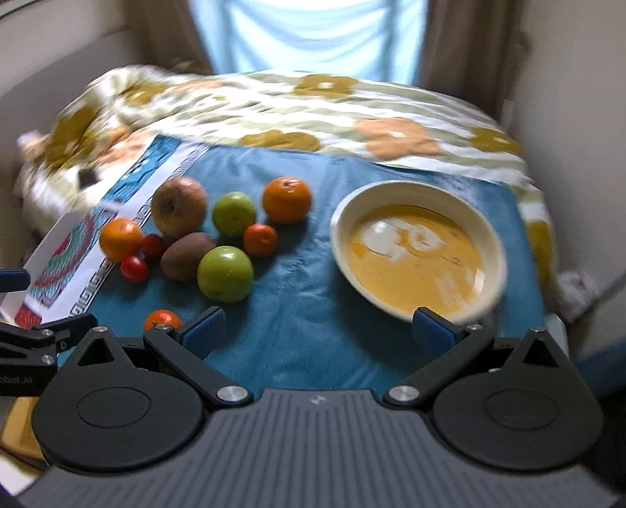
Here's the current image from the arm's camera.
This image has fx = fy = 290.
please estimate depth for pixel (145,169)
No need to be exact.
=> 439 millimetres
please estimate depth for pixel (410,143)
No need to be exact.
=> 844 millimetres
please estimate depth for pixel (450,147)
No need to be exact.
=> 851 millimetres
